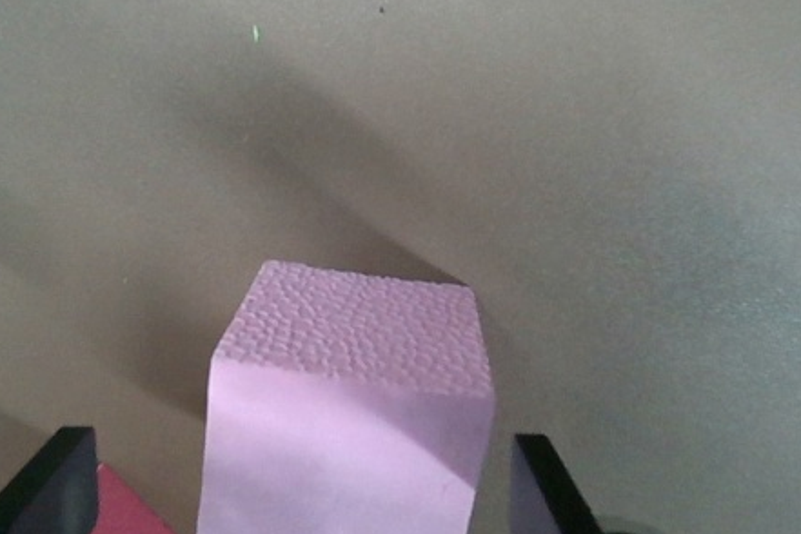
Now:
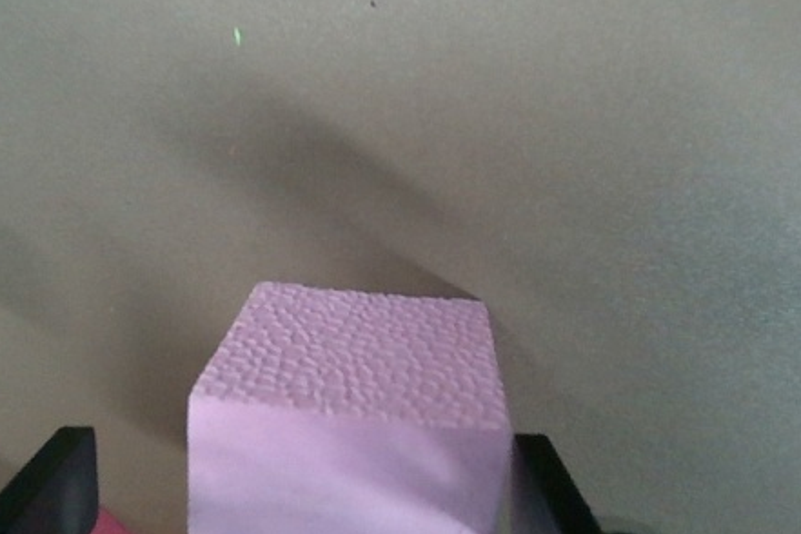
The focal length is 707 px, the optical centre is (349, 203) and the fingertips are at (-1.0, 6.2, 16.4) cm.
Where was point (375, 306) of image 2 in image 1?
[373, 286]
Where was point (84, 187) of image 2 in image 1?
[104, 166]
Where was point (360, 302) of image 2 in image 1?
[359, 283]
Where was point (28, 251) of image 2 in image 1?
[46, 224]
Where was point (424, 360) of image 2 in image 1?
[418, 336]
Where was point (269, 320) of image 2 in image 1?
[278, 295]
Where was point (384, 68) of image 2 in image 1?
[389, 69]
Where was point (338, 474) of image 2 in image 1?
[341, 432]
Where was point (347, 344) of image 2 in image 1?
[349, 319]
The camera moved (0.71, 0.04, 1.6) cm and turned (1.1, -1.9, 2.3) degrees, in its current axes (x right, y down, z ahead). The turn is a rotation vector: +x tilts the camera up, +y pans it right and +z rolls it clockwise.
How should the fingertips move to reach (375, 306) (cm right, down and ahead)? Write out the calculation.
In image 1: (373, 286)
Lens distortion: small
Corrected for the turn = (373, 286) rotated by (-1.1, 1.9, -2.3) degrees = (400, 298)
Disparity in x = 400 - 375 = 25 px
Pixels from centre = 400 - 349 = 51 px
Depth = (focal length · move right - pixels from centre · move ahead) / disparity = (707 · 0.71 - 51 · 1.6) / 25 = (501.97 - 81.6) / 25 = 420.37 / 25 = 16.8 cm
Right of the camera = (x - centre x) · depth / focal length = (375 - 349) · 16.8 / 707 = 0.6 cm
Down from the camera = (y - centre y) · depth / focal length = (306 - 203) · 16.8 / 707 = 2.4 cm
Offset = (right, down, depth) - fingertips = (0.6, 2.4, 16.8) - (-1.0, 6.2, 16.4) = (1.6, -3.8, 0.4) cm
Between the fingers? no
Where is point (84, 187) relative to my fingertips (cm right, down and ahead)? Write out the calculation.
In image 1: (104, 166)
Lens distortion: small
Corrected for the turn = (104, 166) rotated by (-1.1, 1.9, -2.3) degrees = (129, 189)
Disparity in x = 129 - 84 = 45 px
Pixels from centre = 129 - 349 = -220 px
Depth = (focal length · move right - pixels from centre · move ahead) / disparity = (707 · 0.71 - (-220) · 1.6) / 45 = (501.97 - (-352)) / 45 = 853.97 / 45 = 19.0 cm
Right of the camera = (x - centre x) · depth / focal length = (84 - 349) · 19.0 / 707 = -7.1 cm
Down from the camera = (y - centre y) · depth / focal length = (187 - 203) · 19.0 / 707 = -0.4 cm
Offset = (right, down, depth) - fingertips = (-7.1, -0.4, 19.0) - (-1.0, 6.2, 16.4) = (-6.1, -6.6, 2.6) cm
Between the fingers? no
